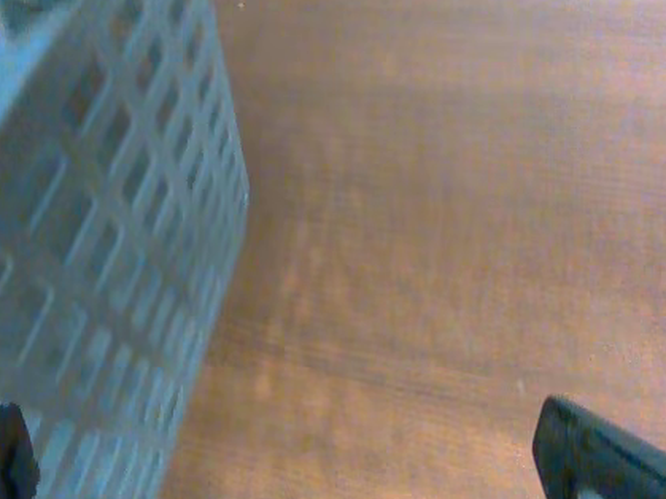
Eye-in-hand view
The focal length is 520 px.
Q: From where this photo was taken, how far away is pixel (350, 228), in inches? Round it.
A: 16 in
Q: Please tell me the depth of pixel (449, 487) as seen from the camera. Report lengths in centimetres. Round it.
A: 31 cm
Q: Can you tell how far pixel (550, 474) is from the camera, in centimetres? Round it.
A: 9 cm
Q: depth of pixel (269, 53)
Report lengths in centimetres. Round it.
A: 51 cm
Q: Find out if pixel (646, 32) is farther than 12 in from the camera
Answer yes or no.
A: Yes
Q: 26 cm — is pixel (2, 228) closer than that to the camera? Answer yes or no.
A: Yes
